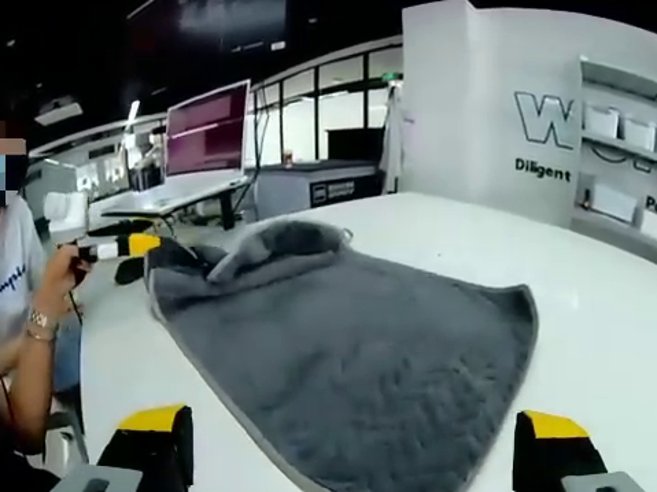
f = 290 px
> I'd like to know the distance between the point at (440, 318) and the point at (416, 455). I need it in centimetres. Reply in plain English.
From the point at (440, 318) to the point at (416, 455) it is 18.3 centimetres.
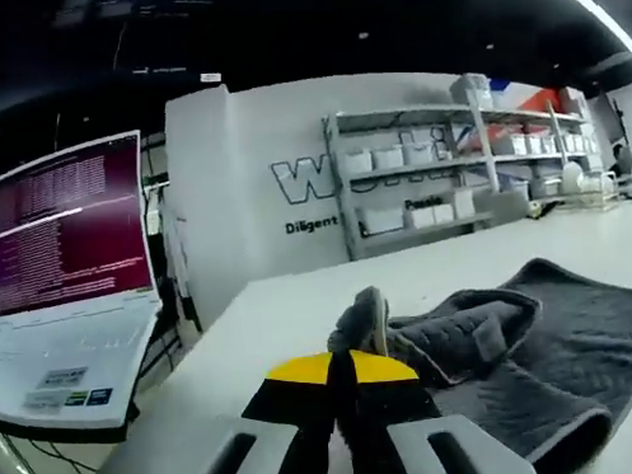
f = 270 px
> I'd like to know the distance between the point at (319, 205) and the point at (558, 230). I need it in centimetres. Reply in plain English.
From the point at (319, 205) to the point at (558, 230) it is 226.5 centimetres.
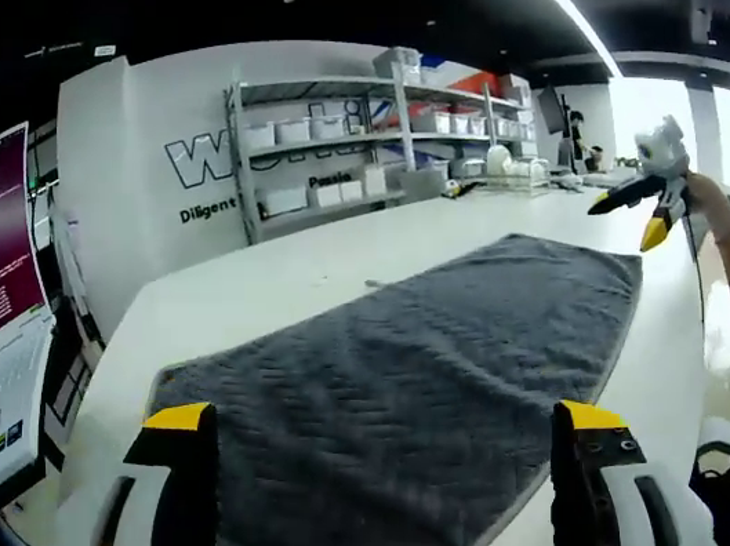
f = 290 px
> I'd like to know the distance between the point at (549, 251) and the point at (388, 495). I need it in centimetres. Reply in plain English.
From the point at (549, 251) to the point at (388, 495) it is 49.9 centimetres.
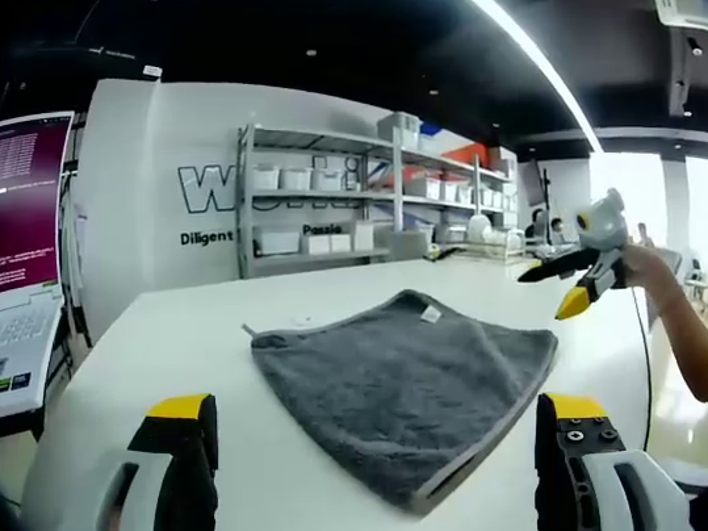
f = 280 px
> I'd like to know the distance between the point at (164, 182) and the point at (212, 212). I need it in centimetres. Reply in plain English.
From the point at (164, 182) to the point at (212, 212) it is 58.7 centimetres.
